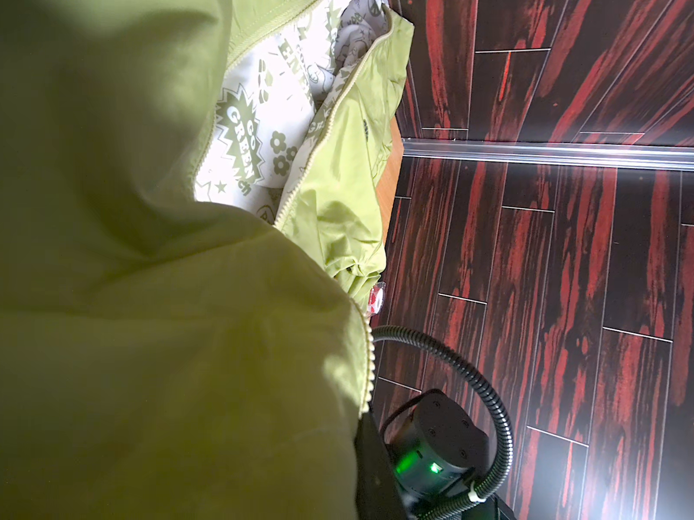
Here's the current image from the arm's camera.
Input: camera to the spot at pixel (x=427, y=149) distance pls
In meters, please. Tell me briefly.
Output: It's roughly 0.782 meters from the lens.
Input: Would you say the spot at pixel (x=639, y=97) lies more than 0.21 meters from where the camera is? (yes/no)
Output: yes
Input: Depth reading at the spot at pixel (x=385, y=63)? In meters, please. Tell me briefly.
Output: I'd say 0.384 meters.
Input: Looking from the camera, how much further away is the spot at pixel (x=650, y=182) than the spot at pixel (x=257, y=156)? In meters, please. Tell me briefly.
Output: Close to 0.374 meters.
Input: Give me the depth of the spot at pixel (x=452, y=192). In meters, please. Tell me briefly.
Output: Its depth is about 0.758 meters.
